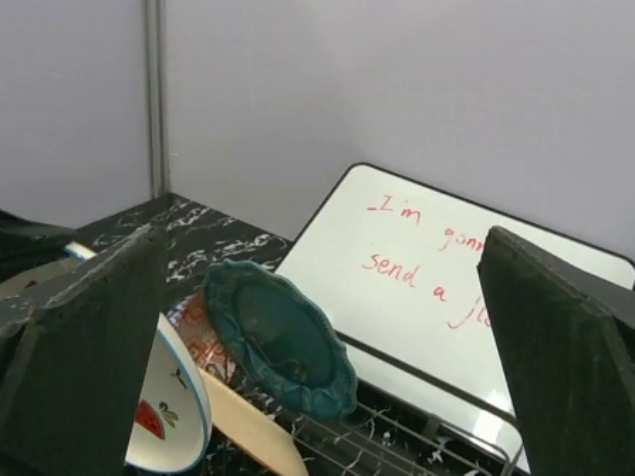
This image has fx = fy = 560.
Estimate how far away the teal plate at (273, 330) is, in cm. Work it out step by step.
Actual span ≈ 19.9 cm
Edge pixels: (210, 268), (352, 411)
Span in pixels = sqrt((352 - 210)^2 + (411 - 268)^2) = 202 px
Distance = focal length * actual span / span in pixels = 560 * 19.9 / 202 = 55.2 cm
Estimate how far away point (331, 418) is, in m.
0.570
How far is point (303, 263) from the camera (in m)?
0.758
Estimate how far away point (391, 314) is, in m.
0.690
